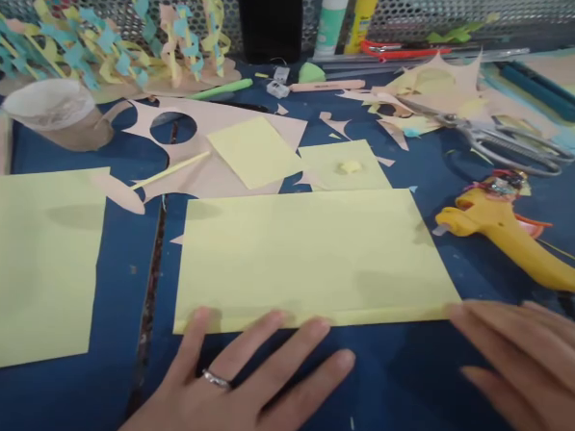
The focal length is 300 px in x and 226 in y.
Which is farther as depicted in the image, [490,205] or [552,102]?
[552,102]

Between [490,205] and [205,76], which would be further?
[205,76]

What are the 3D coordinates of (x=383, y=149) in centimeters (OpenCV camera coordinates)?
(10.2, -9.4, 31.6)

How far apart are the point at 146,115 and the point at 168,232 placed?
0.159m

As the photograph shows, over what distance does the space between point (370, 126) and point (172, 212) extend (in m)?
0.242

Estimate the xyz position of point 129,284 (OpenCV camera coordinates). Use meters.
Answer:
(-0.124, 0.071, 0.247)

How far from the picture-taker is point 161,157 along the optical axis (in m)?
0.305

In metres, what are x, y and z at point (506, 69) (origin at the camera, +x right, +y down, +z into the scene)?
(0.282, -0.249, 0.367)

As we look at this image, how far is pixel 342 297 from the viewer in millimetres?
244

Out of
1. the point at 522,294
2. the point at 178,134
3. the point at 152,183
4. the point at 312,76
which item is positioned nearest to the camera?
the point at 522,294

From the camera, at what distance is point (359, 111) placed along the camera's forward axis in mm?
341

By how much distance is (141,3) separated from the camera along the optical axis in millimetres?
301

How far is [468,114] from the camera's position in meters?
0.340

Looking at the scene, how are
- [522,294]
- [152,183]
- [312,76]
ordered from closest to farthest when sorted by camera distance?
[522,294]
[152,183]
[312,76]

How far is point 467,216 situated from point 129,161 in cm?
32.5

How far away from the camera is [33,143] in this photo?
1.038 ft

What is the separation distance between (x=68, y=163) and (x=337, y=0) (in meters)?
0.388

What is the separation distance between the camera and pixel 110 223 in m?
0.271

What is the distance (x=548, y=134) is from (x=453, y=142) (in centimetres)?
10.4

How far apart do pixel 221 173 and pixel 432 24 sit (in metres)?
0.417

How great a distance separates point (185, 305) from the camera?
23.9 cm

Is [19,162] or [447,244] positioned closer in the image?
[447,244]

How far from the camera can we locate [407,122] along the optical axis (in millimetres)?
331
